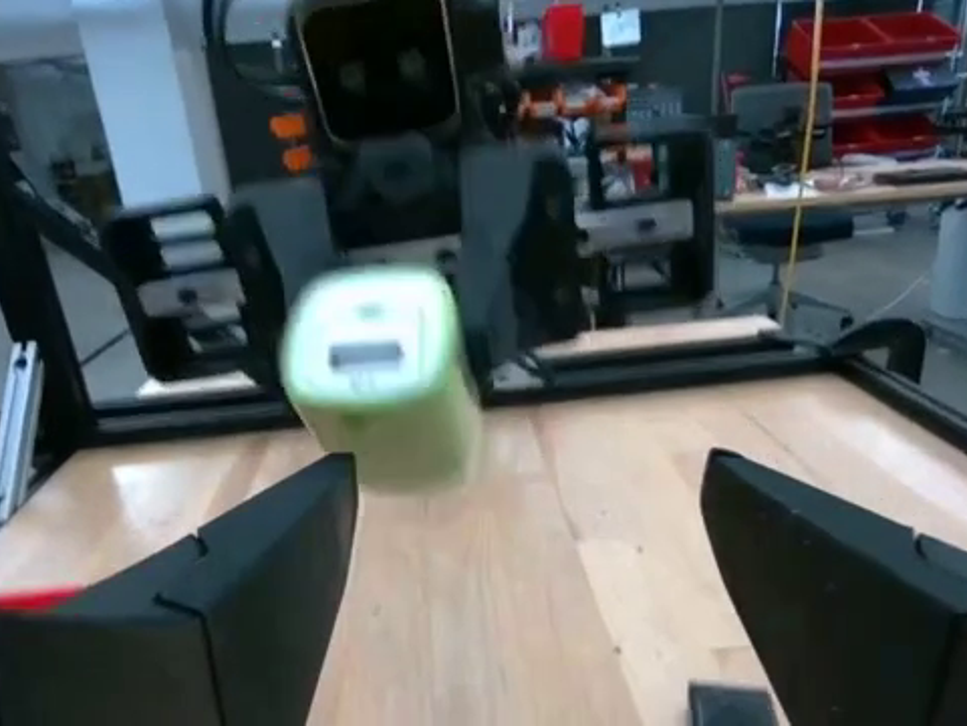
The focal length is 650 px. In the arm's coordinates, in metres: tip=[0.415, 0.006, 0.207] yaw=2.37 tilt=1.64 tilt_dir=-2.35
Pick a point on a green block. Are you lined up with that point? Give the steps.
Green block: at (381, 382)
Spot straight below the gripper: below the picture
Offset right in the picture ≈ -0.023 m
Offset up in the picture ≈ -0.003 m
Picture right, in the arm's axes = (cos(yaw), sin(yaw)) = (cos(2.37), sin(2.37)) = (-0.717, 0.697)
Picture up, in the arm's axes = (-sin(yaw), cos(yaw)) = (-0.697, -0.717)
Move = offset right × picture right + offset up × picture up = -0.023 × (-0.717, 0.697) + (-0.003) × (-0.697, -0.717) = (0.019, -0.014) m
New position = tip + move = (0.415, 0.006) + (0.019, -0.014) = (0.434, -0.008) m
Length of the move = √(0.019² + (-0.014)²) = 0.024 m
Lined up (within 0.02 m)? 0.024 ≥ 0.02, so no
